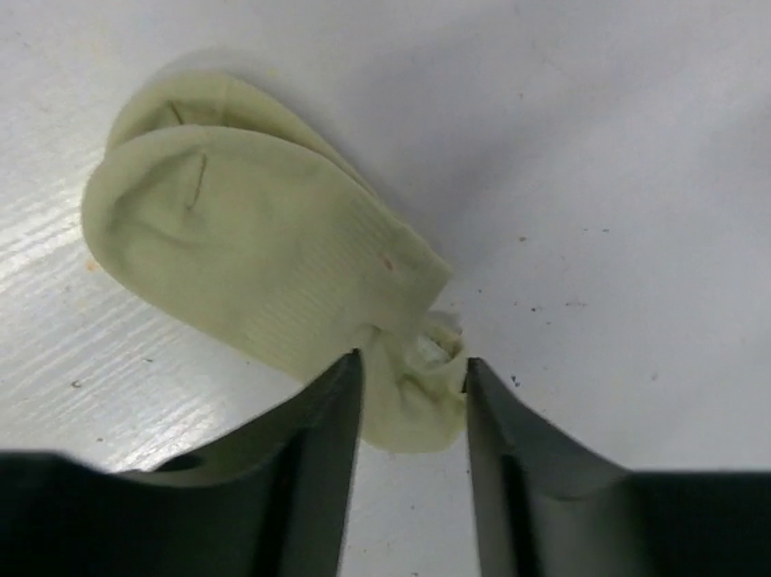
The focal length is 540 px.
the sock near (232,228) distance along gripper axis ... 2.0 inches
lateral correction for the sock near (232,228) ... Left
